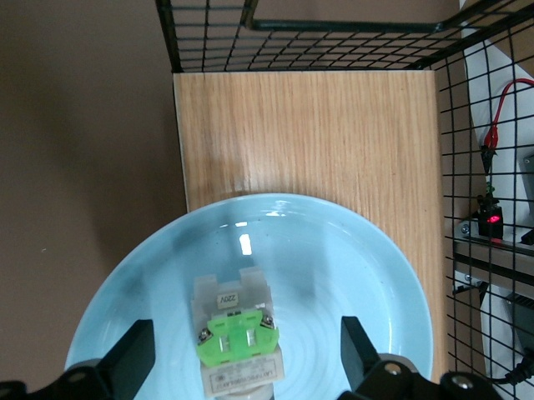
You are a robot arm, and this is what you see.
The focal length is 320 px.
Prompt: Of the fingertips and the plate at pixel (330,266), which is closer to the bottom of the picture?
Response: The fingertips

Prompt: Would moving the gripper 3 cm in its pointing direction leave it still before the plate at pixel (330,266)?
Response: No

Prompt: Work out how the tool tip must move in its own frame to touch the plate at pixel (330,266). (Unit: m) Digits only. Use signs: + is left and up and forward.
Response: -0.043, 0.028, 0.012

